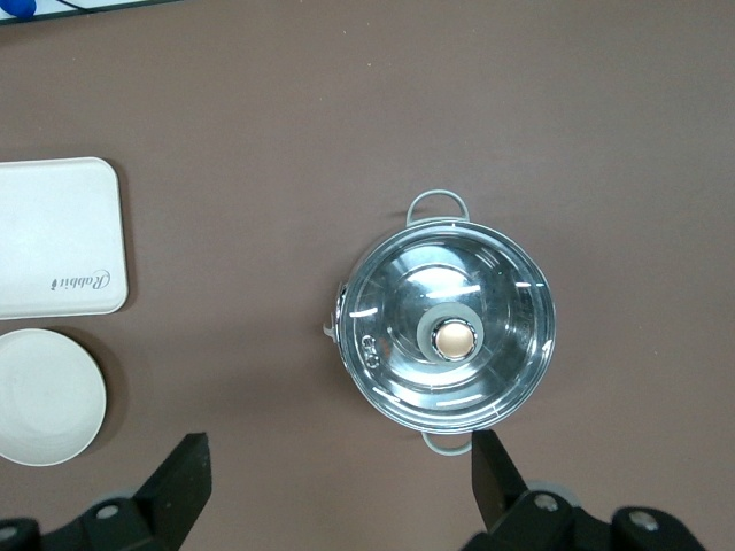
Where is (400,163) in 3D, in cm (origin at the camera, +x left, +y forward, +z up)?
(-4.1, 61.3, 15.7)

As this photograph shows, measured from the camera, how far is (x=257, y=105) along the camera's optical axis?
61.1 centimetres

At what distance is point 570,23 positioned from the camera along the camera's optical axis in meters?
0.594

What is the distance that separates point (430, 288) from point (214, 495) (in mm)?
442

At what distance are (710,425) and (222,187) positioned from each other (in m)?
0.772

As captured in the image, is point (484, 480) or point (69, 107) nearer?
point (484, 480)

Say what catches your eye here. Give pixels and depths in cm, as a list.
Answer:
- lidded pot (450, 327): 44.7 cm

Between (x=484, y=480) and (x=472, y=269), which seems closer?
(x=484, y=480)

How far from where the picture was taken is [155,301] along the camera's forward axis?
2.083ft

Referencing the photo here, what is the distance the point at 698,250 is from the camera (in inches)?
24.11

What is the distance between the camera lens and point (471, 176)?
0.612 meters

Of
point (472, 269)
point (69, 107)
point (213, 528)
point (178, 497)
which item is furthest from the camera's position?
point (213, 528)

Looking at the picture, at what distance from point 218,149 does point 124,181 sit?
14.3 centimetres

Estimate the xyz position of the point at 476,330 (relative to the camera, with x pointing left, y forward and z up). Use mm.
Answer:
(-107, 452, -54)

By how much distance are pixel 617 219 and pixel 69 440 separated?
2.774 ft

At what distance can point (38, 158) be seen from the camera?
623mm

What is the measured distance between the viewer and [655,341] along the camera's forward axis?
62.3cm

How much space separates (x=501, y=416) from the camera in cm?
51.4
